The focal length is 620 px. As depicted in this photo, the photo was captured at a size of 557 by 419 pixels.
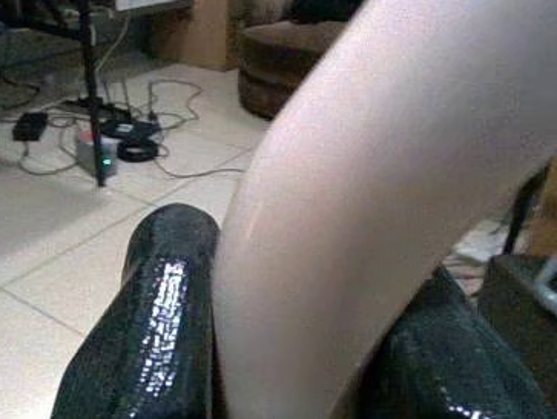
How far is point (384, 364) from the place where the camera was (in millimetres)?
66

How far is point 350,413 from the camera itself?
0.240 ft

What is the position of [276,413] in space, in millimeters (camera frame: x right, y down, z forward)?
(0, 23, 70)

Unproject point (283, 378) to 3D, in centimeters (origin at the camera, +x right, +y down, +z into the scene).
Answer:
(0.0, 1.8, 6.7)

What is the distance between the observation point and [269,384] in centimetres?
6.8

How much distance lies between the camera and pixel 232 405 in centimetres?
7.1

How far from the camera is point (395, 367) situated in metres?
0.06

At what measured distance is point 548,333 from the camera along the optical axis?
88.1cm

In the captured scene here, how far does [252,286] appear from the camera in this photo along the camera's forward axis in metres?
0.07

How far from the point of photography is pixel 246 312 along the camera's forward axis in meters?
0.07

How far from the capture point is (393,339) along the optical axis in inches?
2.55

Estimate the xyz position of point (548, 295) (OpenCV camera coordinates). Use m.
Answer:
(0.356, 0.114, 0.862)

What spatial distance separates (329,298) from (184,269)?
0.02 m

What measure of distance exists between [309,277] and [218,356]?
1.7cm
